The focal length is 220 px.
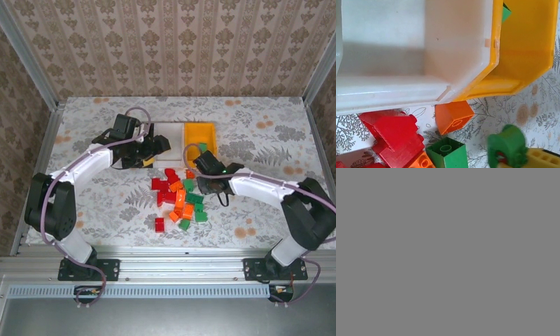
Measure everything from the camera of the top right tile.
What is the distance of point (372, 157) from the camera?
20.5 centimetres

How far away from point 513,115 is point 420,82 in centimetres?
22.1

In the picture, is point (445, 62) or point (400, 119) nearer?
point (400, 119)

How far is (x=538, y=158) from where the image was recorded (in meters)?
0.25

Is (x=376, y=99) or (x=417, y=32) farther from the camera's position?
(x=417, y=32)

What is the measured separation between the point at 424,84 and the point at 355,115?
6.6cm

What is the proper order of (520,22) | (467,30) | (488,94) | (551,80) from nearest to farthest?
1. (467,30)
2. (488,94)
3. (520,22)
4. (551,80)

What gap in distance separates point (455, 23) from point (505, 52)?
0.403 ft

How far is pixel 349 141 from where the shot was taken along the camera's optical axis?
7.49 inches

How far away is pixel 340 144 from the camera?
0.610ft

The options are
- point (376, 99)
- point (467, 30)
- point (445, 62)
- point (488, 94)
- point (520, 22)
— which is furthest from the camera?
point (520, 22)

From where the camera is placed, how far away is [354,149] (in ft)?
0.64

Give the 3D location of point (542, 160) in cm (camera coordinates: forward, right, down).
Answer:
(24.8, 11.2, 9.0)

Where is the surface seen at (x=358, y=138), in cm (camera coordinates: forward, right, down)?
(19.5, -7.7, 4.8)

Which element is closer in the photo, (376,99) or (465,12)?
(376,99)

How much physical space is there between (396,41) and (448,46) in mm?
47

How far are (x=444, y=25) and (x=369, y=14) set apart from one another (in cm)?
6.4

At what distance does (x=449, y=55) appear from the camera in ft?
0.67

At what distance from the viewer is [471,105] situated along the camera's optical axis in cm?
28.7

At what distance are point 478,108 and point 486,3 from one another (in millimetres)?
156

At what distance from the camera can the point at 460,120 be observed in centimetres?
24.5

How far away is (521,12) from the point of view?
27.6 cm

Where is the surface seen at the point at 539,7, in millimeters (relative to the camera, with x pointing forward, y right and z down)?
(259, 108, -92)
